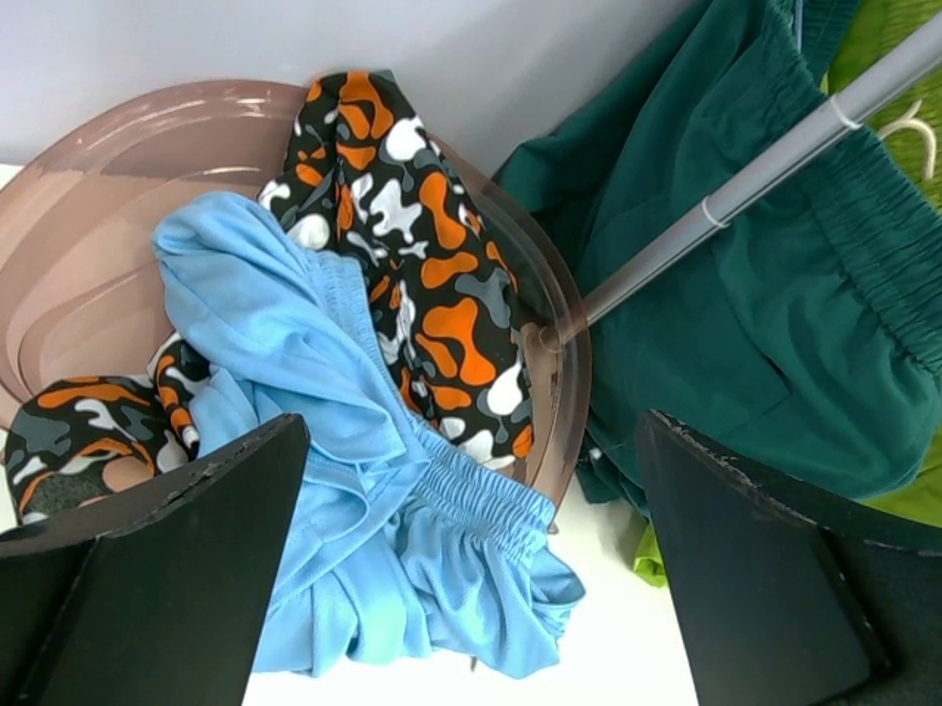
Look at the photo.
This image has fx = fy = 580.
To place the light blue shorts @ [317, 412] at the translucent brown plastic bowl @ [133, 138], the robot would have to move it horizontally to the left in the image.
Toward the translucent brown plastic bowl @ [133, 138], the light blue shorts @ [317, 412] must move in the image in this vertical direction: up.
